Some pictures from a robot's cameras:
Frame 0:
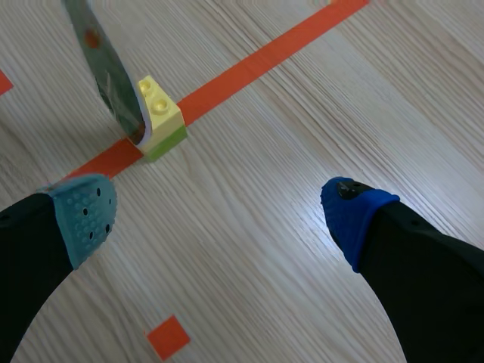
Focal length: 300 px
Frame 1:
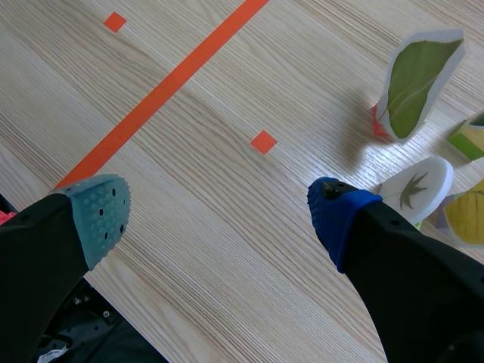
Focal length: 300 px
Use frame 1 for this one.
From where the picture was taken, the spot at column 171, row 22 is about 336 mm away.
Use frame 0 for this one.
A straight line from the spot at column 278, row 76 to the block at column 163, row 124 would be 113 mm long.
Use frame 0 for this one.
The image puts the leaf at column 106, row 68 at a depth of 132 mm.
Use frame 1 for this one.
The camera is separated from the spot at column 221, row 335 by 268 mm.
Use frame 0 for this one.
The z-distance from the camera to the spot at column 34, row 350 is 179 mm.
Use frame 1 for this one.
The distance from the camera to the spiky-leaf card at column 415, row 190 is 237 mm.
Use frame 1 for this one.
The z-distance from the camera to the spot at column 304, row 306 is 276 mm.
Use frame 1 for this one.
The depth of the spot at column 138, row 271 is 277 mm.
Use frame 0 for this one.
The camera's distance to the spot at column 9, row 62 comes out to 227 mm.
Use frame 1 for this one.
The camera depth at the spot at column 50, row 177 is 293 mm.
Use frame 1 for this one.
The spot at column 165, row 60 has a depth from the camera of 326 mm.
